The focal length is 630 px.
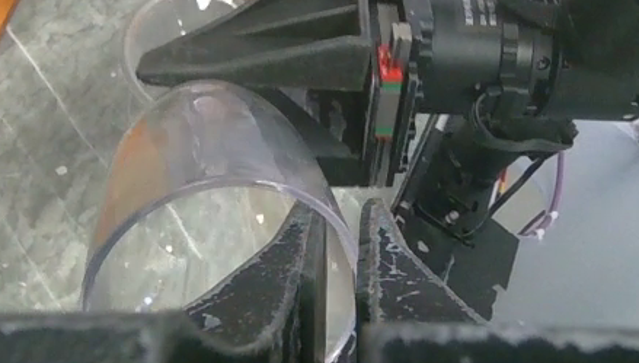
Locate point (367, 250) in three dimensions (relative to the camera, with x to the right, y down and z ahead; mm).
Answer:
(8, 11, 107)

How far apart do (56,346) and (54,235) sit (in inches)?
16.42

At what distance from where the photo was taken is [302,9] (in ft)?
0.78

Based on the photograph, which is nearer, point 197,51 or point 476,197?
point 197,51

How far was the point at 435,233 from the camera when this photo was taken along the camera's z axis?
55.8 centimetres

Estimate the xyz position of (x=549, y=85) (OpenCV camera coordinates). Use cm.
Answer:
(9.5, -3.9, 24.8)

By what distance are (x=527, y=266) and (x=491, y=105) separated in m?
0.38

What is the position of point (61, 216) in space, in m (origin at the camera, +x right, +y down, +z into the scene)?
(-0.167, 0.022, 0.431)

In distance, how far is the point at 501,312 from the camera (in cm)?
56.4

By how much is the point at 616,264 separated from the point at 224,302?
2.179 feet

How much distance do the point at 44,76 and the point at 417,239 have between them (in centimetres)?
32.3

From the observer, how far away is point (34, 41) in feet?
1.61

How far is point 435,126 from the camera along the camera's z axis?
0.62 meters

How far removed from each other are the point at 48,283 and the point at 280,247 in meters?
0.34

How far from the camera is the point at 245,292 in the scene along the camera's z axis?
0.09 meters

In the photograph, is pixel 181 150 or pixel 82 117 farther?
pixel 82 117

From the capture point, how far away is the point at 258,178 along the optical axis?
6.12 inches

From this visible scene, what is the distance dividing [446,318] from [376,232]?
3.9 cm

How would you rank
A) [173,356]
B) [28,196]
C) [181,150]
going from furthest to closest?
1. [28,196]
2. [181,150]
3. [173,356]

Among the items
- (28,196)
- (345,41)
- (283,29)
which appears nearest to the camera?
(345,41)

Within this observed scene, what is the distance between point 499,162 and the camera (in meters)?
0.57

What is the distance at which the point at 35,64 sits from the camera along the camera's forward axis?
48.1 centimetres

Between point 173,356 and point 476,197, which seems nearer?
point 173,356
